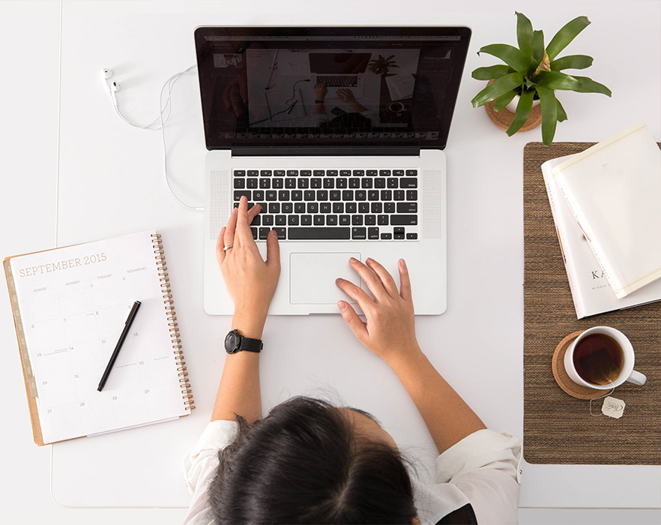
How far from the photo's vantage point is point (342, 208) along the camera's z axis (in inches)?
32.5

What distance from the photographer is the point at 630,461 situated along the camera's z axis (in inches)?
31.7

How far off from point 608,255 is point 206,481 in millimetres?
686

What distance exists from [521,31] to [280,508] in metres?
0.71

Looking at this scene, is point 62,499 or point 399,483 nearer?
point 399,483

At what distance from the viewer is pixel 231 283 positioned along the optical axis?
82 centimetres

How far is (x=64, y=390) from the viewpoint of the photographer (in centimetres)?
81

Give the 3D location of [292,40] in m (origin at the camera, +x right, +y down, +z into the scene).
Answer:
(-0.05, -0.29, 0.67)

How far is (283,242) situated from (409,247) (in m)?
0.20

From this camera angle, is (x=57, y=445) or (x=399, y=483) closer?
(x=399, y=483)

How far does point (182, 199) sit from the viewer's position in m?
0.85

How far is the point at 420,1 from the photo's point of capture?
89 cm

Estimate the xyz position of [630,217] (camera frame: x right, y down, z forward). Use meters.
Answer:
(0.46, -0.07, 0.78)

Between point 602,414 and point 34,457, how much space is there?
100cm

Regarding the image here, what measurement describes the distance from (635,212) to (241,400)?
0.66m

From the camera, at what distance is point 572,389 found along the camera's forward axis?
798mm

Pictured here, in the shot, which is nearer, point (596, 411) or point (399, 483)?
point (399, 483)

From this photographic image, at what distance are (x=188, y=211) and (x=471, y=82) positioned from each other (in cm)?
52

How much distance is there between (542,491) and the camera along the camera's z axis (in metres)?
0.81

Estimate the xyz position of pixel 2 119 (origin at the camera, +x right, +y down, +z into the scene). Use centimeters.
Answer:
(-56, -24, 88)

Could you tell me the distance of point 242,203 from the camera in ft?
2.68
